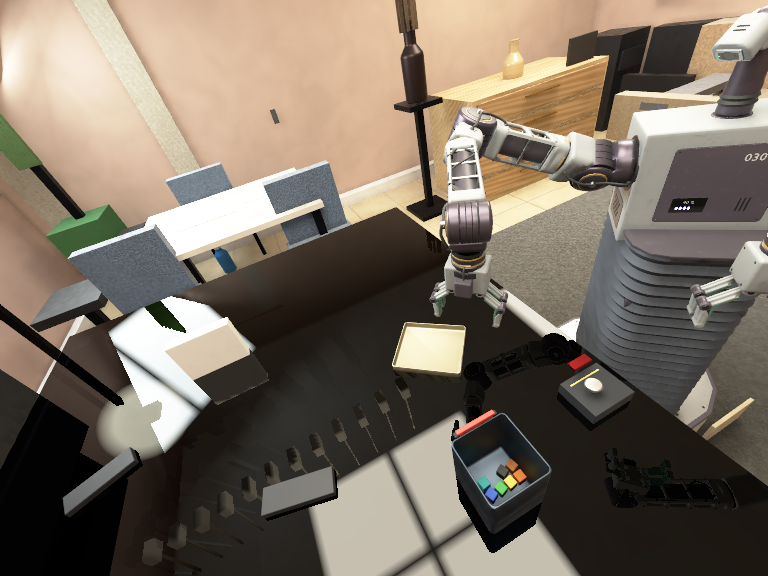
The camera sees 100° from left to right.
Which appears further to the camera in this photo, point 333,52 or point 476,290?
point 333,52

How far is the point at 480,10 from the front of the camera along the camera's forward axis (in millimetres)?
3351

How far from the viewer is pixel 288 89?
302.7 centimetres

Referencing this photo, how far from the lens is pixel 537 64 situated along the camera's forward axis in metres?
3.194

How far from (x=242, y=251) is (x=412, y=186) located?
2043 millimetres

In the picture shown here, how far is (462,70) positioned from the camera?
3595 millimetres

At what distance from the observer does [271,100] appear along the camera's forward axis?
301.8 centimetres

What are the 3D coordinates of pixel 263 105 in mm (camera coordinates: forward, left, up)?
(3012, 1122, 1700)

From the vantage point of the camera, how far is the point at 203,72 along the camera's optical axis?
8.929ft

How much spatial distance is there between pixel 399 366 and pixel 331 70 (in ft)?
10.478

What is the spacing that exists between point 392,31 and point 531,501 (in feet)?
12.572

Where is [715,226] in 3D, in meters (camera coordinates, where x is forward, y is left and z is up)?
(0.818, -0.838, 0.155)

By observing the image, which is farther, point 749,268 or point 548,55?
point 548,55

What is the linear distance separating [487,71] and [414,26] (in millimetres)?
1796

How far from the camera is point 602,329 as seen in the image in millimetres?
1074

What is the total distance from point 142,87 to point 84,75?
1.184 feet

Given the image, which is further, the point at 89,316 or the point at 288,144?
the point at 288,144

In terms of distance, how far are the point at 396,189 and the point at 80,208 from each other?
2919mm

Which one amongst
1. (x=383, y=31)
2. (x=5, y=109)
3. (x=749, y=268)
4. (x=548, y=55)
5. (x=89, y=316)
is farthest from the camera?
(x=548, y=55)

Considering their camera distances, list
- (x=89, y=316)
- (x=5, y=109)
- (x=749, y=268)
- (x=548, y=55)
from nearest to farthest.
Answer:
(x=749, y=268)
(x=89, y=316)
(x=5, y=109)
(x=548, y=55)

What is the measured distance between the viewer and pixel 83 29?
7.662ft

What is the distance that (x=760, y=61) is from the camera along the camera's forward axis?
655mm

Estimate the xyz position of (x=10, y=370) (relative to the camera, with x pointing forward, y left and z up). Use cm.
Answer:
(206.2, 238.1, -52.6)
